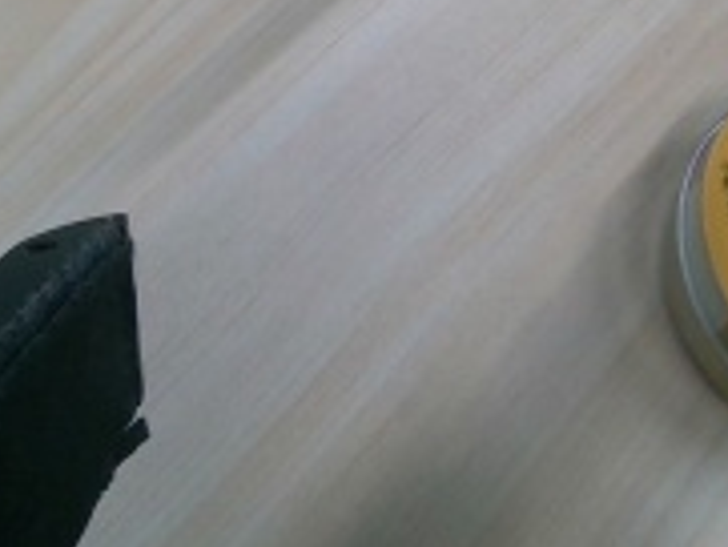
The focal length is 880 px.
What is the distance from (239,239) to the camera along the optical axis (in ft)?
0.549

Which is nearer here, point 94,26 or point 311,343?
point 311,343

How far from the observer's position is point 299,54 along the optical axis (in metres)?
0.181

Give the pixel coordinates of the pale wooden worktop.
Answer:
[355,130]

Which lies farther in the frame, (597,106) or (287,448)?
(597,106)

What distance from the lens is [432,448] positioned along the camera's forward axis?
0.507 feet

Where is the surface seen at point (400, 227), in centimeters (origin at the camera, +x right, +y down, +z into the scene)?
(0.7, -0.9, 16.8)

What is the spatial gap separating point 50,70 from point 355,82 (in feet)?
0.206

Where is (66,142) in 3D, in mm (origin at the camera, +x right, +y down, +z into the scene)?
(-59, -26, 174)

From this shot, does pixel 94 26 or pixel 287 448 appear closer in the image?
pixel 287 448

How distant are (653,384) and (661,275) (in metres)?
0.021

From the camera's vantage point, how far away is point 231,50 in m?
0.181

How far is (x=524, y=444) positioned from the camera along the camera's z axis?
0.155 m

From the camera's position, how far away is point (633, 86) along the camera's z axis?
0.178 metres

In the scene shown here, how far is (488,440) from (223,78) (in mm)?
89

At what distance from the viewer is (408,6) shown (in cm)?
18.5

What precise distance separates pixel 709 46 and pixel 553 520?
10.5 centimetres

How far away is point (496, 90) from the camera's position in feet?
0.584
